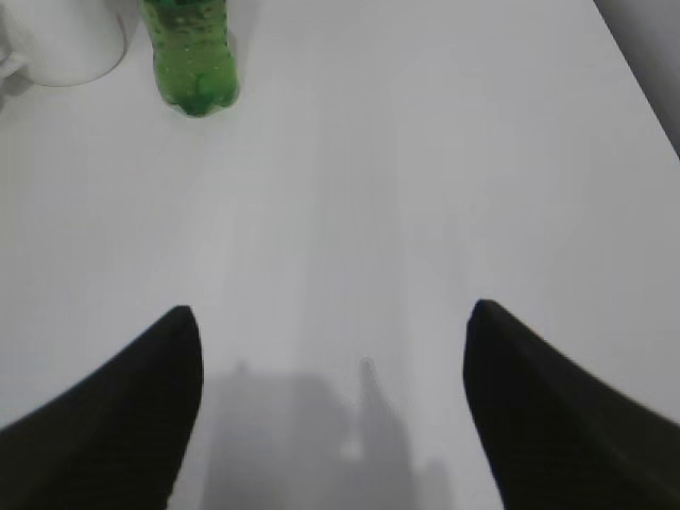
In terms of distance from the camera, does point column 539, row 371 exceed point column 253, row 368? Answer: No
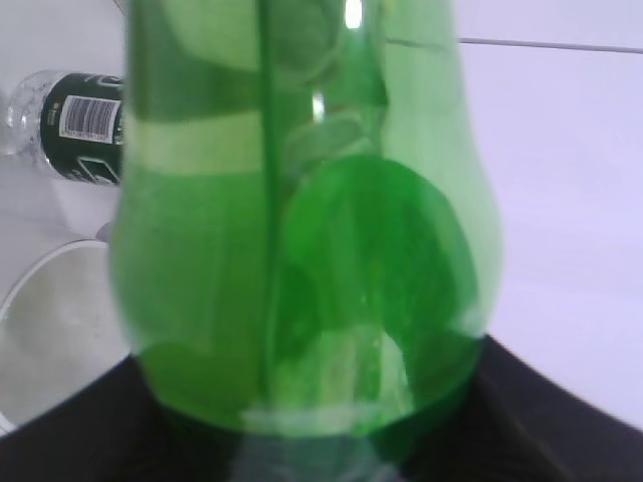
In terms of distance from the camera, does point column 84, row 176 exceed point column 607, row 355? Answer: No
